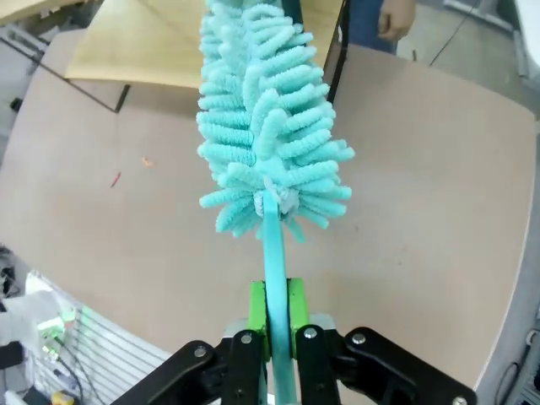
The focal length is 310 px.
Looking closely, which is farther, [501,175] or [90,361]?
[90,361]

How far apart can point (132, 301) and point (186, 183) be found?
0.23m

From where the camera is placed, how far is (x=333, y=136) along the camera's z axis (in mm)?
453

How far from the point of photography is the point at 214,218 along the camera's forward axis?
1.547 ft

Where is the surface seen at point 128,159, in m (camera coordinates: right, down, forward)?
(-0.262, -0.091, 0.515)

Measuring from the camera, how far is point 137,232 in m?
0.49

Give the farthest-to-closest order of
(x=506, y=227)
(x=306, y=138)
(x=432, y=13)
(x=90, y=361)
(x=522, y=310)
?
(x=432, y=13) > (x=522, y=310) > (x=90, y=361) > (x=506, y=227) > (x=306, y=138)

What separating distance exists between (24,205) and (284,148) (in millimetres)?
738

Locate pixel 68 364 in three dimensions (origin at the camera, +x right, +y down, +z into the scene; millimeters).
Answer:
(-566, 436, 638)

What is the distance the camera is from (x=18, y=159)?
58.8 cm

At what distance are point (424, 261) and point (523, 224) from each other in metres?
0.20

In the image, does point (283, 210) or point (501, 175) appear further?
point (501, 175)

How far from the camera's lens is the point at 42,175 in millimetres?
560

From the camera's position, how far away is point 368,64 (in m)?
0.46

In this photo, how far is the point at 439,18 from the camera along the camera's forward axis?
1300mm

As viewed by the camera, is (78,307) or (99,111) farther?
(78,307)

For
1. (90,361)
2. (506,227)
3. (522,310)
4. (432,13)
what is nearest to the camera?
(506,227)

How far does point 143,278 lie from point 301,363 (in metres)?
0.46

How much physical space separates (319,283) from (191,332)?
22.2 centimetres

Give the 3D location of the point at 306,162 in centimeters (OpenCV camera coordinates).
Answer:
(1.8, -2.2, 14.7)

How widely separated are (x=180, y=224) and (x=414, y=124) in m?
0.41

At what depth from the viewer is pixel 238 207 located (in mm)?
156

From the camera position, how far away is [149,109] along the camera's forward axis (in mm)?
519
